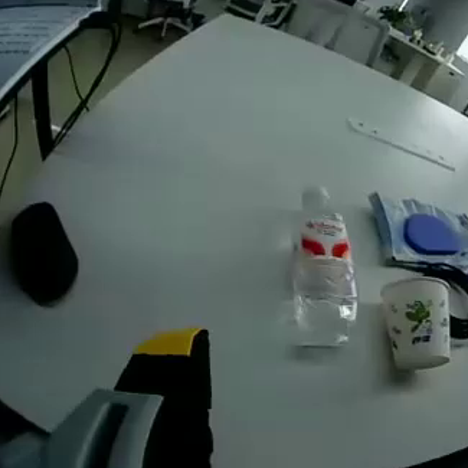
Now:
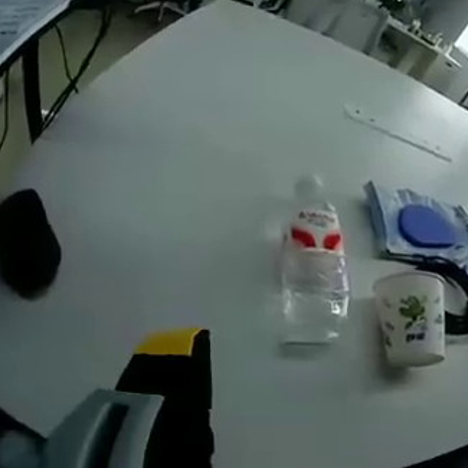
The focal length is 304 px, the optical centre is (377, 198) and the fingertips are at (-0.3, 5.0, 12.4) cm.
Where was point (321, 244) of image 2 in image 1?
[329, 253]
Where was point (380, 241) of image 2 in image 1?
[386, 249]
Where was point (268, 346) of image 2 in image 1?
[279, 350]
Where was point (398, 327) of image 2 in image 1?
[404, 331]
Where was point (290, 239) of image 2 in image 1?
[300, 248]
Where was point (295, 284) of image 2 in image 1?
[306, 291]
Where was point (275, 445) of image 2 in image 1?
[286, 445]
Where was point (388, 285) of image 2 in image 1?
[394, 291]
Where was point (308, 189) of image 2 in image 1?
[315, 200]
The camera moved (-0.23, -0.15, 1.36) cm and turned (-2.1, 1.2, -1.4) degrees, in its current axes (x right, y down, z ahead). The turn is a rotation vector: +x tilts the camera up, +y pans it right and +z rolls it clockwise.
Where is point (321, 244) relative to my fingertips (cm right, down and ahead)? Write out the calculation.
Match in image 1: (329, 253)
Lens distortion: small
Corrected for the turn = (329, 253) rotated by (2.1, -1.2, 1.4) degrees = (322, 240)
Shift in y = 240 - 244 = -4 px, too small to triangulate
Depth by eye: about 25.1 cm
Right of the camera: about -4.8 cm
Down from the camera: about 3.9 cm
From the fingertips = (right, down, depth) - fingertips = (-4.8, 3.9, 25.1) - (-0.3, 5.0, 12.4) = (-4.5, -1.1, 12.7) cm
Is that point where the fingertips would close? no
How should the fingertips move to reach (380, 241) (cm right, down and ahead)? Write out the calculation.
Match in image 1: (386, 249)
Lens distortion: small
Corrected for the turn = (386, 249) rotated by (2.1, -1.2, 1.4) degrees = (378, 238)
Shift in y = 238 - 241 = -3 px, too small to triangulate
Depth by eye: about 37.0 cm
Right of the camera = (x - centre x) * depth / focal length = (380 - 377) * 37.0 / 304 = 0.4 cm
Down from the camera = (y - centre y) * depth / focal length = (241 - 198) * 37.0 / 304 = 5.2 cm
From the fingertips = (right, down, depth) - fingertips = (0.4, 5.2, 37.0) - (-0.3, 5.0, 12.4) = (0.7, 0.2, 24.6) cm
Is that point where the fingertips would close? no
